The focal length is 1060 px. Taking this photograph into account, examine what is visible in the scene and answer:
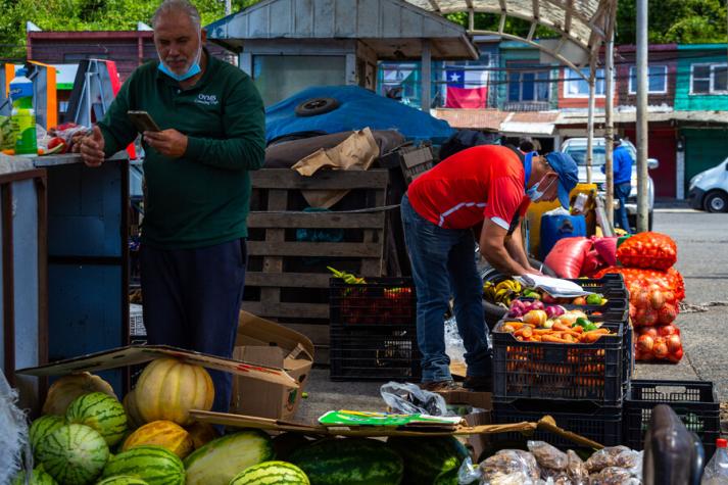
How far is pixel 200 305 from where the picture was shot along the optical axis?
484cm

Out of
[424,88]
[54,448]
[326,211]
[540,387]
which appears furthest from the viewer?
[424,88]

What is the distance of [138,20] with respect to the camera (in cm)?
4412

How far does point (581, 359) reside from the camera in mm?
5172

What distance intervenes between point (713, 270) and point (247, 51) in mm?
7989

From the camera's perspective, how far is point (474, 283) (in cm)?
699

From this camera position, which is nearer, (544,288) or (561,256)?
(544,288)

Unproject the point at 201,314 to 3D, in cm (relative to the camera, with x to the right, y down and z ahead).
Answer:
(-74, 33, 484)

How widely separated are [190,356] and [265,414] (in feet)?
5.78

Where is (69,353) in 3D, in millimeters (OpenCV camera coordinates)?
(-1496, 566, 5395)

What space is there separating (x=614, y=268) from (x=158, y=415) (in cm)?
611

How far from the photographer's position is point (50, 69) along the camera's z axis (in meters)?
6.29

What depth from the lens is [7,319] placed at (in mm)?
3984

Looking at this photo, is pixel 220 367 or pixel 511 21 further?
pixel 511 21

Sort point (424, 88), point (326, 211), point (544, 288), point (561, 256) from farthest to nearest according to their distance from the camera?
1. point (424, 88)
2. point (561, 256)
3. point (326, 211)
4. point (544, 288)

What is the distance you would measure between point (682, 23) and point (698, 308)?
126 feet

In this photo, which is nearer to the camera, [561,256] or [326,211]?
[326,211]

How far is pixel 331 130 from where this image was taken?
965 centimetres

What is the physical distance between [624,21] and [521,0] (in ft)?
116

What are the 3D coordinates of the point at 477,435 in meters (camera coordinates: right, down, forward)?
(0.53, 0.91, 4.99)

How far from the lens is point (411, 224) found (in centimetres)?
675

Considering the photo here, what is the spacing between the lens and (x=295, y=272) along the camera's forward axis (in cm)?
834

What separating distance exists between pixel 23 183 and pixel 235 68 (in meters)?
1.22
